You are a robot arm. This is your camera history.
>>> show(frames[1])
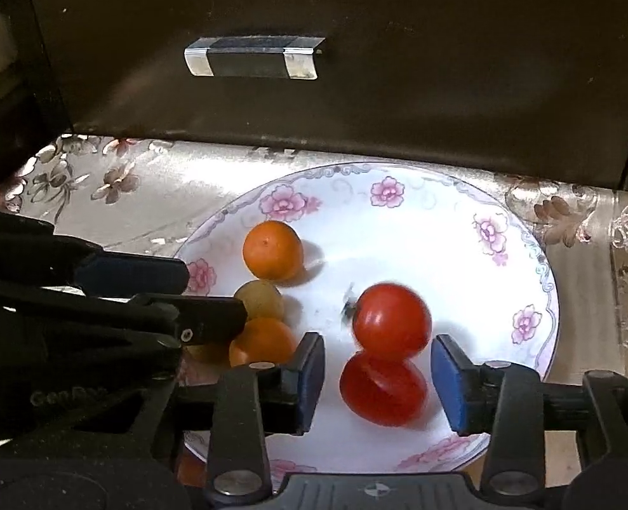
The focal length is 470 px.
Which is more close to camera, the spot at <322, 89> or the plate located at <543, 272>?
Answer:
The plate located at <543, 272>
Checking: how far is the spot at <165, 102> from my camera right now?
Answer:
33.0cm
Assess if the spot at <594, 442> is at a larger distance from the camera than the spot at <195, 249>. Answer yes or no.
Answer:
No
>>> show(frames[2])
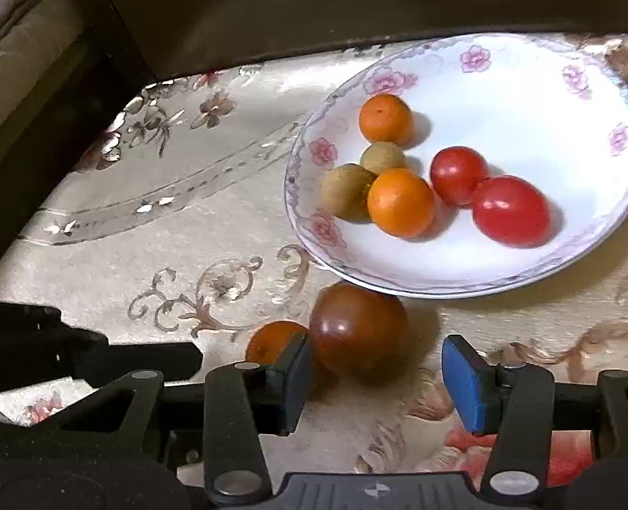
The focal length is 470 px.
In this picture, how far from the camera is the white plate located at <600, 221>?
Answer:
16.0cm
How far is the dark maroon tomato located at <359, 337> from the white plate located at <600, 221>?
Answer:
10.6cm
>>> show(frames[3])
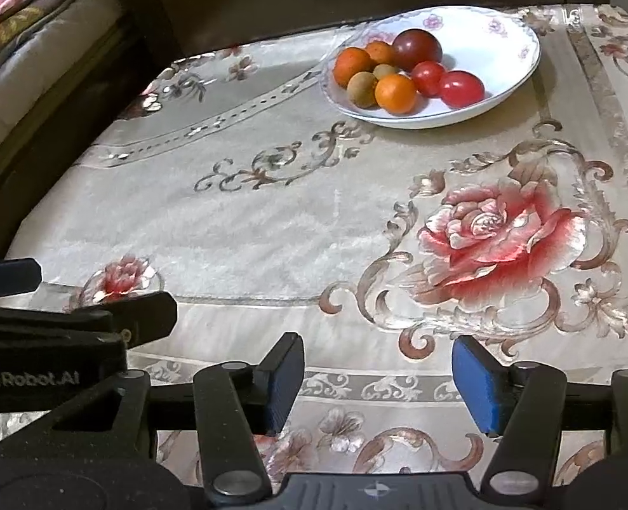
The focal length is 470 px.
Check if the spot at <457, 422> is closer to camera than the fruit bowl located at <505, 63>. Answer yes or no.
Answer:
Yes
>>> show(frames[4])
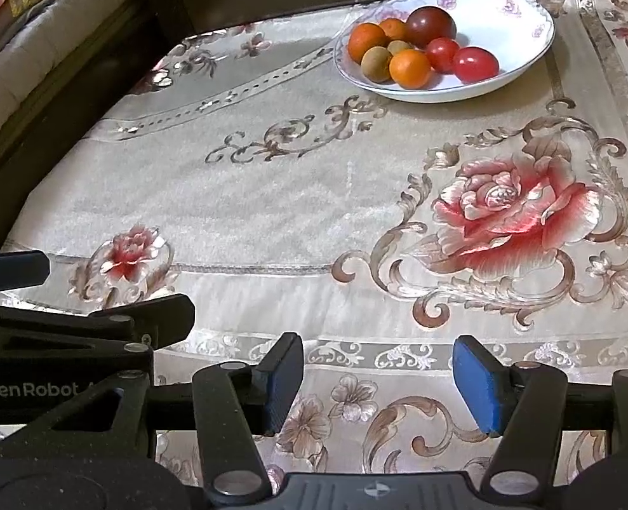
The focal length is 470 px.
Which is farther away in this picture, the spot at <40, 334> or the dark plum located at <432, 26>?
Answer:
The dark plum located at <432, 26>
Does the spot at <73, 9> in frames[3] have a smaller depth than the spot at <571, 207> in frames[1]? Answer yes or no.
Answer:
No
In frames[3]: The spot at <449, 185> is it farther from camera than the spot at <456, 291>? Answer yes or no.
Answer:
Yes
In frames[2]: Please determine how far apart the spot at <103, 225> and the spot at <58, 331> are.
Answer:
19.8cm
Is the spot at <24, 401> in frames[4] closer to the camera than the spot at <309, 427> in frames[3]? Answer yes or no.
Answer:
Yes
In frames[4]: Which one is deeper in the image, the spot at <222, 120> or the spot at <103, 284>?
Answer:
The spot at <222, 120>
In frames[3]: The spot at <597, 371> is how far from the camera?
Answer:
19.1cm
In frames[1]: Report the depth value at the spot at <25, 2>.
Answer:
31.1cm
